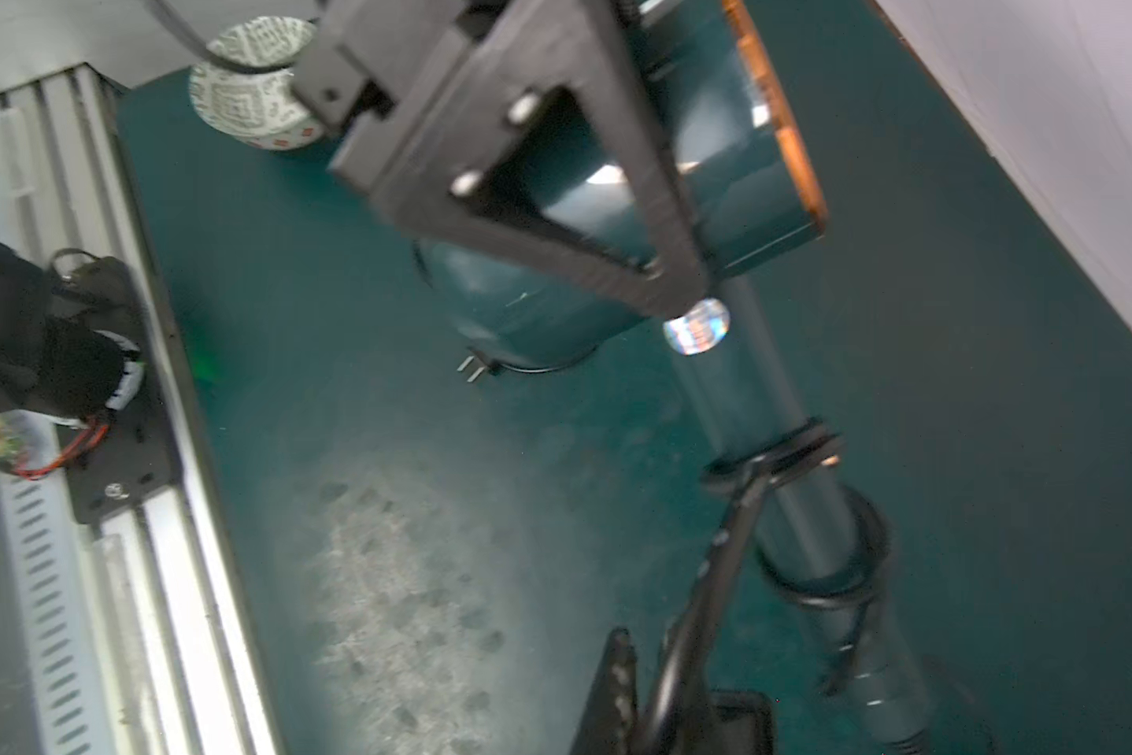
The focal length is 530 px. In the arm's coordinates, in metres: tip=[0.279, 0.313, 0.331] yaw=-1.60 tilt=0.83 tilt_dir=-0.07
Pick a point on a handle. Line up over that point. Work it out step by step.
Handle: pixel (765, 404)
Spot straight below the gripper: (619, 599)
Gap right in the picture: about 0.040 m
Gap up in the picture: about 0.061 m
Picture right, in the arm's axes = (cos(yaw), sin(yaw)) = (cos(-1.60), sin(-1.60)) = (-0.029, -1.000)
Picture up, in the arm's axes = (-sin(yaw), cos(yaw)) = (1.000, -0.029)
Move = gap right * picture right + gap up * picture up = 0.040 * (-0.029, -1.000) + 0.061 * (1.000, -0.029) = (0.060, -0.042) m
Goal = tip + move = (0.279, 0.313) + (0.060, -0.042) = (0.339, 0.271) m
Length of the move = sqrt(0.060^2 + (-0.042)^2) = 0.073 m
Already lined up (within 0.02 m)? 0.073 >= 0.02, so no
